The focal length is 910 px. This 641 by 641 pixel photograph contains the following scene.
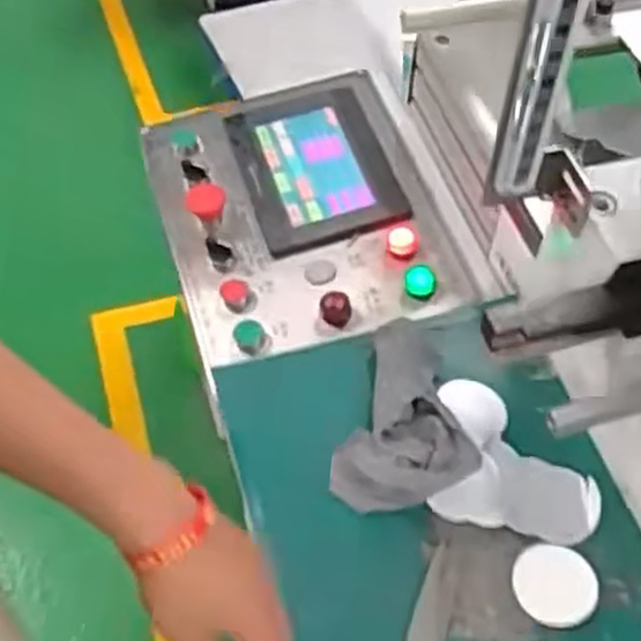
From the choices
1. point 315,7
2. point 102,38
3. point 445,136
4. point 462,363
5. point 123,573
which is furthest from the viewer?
point 102,38

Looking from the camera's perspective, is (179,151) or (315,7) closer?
(179,151)

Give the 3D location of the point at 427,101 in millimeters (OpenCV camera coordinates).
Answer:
(112, -228, 951)

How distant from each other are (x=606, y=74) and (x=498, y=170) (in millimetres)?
543

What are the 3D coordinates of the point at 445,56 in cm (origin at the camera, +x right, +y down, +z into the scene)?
(12.4, -26.1, 90.3)

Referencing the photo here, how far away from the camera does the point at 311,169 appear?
0.928 m

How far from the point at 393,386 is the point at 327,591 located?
208 millimetres

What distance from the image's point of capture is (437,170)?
92.7 cm

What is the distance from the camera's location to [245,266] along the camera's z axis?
0.869 m

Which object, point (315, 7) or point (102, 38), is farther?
point (102, 38)

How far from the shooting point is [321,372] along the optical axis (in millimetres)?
780

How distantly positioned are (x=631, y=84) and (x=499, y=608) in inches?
28.65

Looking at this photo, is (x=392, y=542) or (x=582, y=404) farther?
(x=392, y=542)

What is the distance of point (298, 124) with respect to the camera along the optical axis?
965 millimetres

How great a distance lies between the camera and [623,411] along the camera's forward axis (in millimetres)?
620

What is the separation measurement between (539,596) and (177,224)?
0.490 meters

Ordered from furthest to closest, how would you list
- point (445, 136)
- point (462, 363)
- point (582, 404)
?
point (445, 136)
point (462, 363)
point (582, 404)

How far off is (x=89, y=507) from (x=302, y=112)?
1.935ft

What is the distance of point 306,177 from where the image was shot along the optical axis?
91.5 centimetres

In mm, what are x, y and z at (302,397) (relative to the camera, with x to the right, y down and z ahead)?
(-16, 67, 785)

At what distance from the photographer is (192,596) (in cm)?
49.0

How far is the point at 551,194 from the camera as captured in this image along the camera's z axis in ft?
2.270

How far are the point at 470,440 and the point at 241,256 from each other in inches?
11.92
